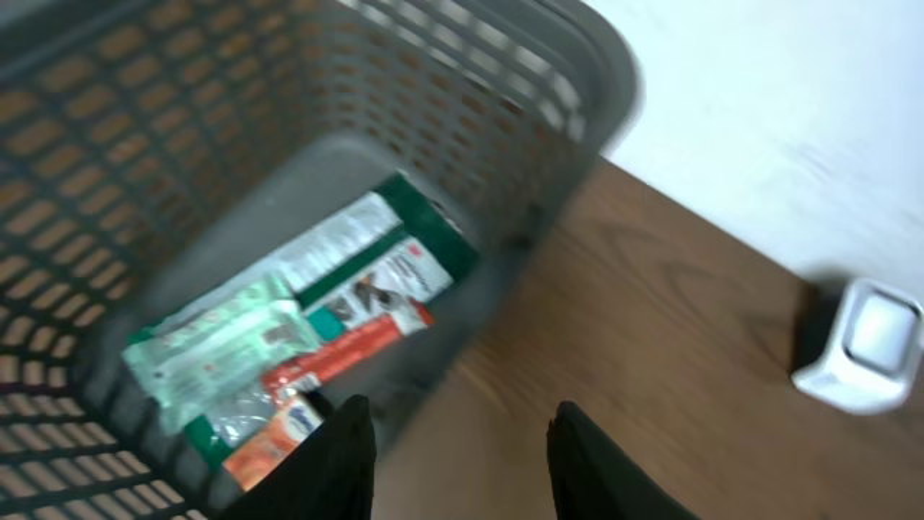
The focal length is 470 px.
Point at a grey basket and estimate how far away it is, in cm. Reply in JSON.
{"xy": [207, 117], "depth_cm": 37.5}
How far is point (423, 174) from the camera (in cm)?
51.4
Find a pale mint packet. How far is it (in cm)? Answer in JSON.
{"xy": [197, 363], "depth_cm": 37.7}
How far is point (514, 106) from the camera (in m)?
0.375
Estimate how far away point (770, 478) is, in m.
0.485
